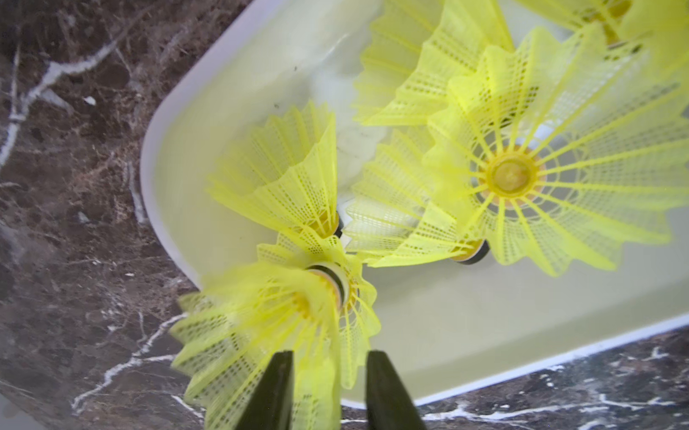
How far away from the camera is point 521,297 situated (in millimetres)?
144

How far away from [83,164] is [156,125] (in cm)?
13.4

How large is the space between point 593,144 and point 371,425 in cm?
10.9

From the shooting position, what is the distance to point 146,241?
0.644 feet

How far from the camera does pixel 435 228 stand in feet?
0.362

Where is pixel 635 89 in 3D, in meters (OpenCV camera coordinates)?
(0.082, -0.034, 0.084)

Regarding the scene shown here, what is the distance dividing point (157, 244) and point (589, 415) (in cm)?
34.9

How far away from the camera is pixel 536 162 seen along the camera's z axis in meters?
0.119

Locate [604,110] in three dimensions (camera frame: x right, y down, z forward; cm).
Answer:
(8.1, -3.1, 9.3)

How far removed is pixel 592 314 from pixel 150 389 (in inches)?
13.99

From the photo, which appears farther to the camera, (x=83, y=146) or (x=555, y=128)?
(x=83, y=146)

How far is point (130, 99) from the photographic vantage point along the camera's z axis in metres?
0.152

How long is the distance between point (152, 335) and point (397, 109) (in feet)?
0.884

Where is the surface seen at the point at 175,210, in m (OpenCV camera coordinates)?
(-0.068, -0.002, 0.110)

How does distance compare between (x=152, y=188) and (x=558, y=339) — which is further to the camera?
(x=558, y=339)

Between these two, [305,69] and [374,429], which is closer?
[374,429]

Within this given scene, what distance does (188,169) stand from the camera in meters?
0.108

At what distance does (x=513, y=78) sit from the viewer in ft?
0.320

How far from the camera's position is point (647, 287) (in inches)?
4.64

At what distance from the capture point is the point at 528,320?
5.31 inches

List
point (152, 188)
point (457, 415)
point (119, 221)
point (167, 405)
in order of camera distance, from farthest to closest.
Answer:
point (167, 405), point (457, 415), point (119, 221), point (152, 188)

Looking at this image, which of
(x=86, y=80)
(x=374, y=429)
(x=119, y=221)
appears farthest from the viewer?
(x=119, y=221)

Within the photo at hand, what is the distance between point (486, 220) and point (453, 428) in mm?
219
